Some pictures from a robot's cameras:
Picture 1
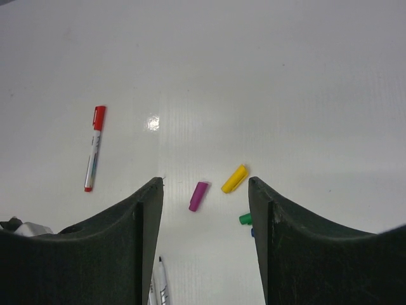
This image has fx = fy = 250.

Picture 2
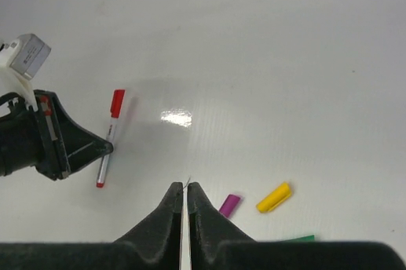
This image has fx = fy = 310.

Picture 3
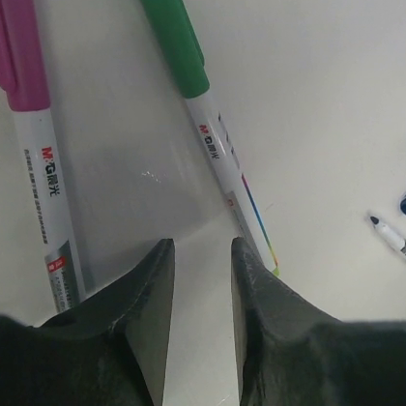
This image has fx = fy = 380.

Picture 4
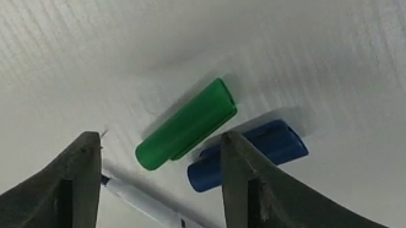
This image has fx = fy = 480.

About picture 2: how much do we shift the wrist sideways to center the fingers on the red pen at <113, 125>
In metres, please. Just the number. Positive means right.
-0.104
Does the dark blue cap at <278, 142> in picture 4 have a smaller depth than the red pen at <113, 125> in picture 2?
Yes.
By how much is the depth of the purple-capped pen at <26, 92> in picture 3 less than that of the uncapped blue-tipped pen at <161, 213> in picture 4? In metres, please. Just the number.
0.088
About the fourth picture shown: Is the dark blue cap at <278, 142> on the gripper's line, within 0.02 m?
No.
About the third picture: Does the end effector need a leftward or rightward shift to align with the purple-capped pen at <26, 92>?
left
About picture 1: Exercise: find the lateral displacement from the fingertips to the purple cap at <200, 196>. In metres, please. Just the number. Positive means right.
-0.008
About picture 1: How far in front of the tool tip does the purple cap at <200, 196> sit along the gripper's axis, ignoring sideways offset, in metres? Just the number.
0.083
